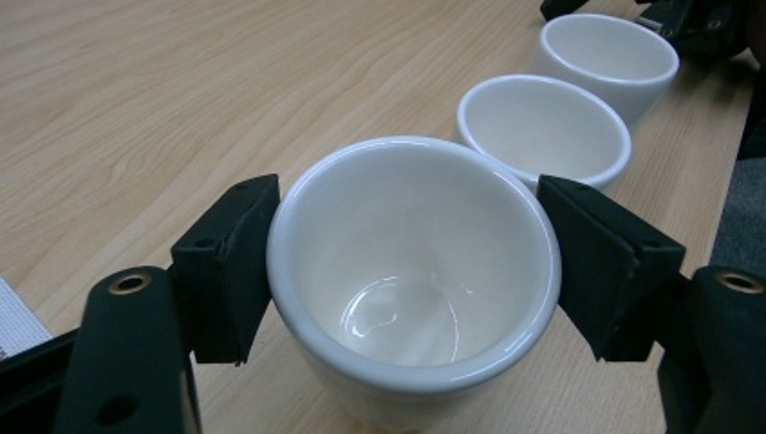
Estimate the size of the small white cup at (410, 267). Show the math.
True size ≈ 6.5 cm
Edge pixels: (324, 159), (497, 375)
Size in the image = √((497 - 324)² + (375 - 159)²) = 277 px
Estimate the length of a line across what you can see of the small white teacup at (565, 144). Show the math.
True size ≈ 6.2 cm
Edge pixels: (480, 85), (615, 179)
Size in the image = √((615 - 480)² + (179 - 85)²) = 165 px
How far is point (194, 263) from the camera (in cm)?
7.2
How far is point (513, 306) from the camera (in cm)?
9.6
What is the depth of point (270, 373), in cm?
15.4
